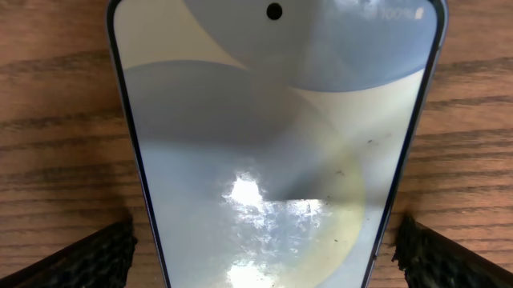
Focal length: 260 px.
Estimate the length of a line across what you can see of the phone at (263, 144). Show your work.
Physical size ≈ 7.5 cm
Edges: (133, 144), (409, 144)
Apparent size = 409 − 133 = 276 px
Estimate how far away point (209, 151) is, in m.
0.07
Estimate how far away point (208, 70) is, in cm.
6.3
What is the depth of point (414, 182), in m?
0.09
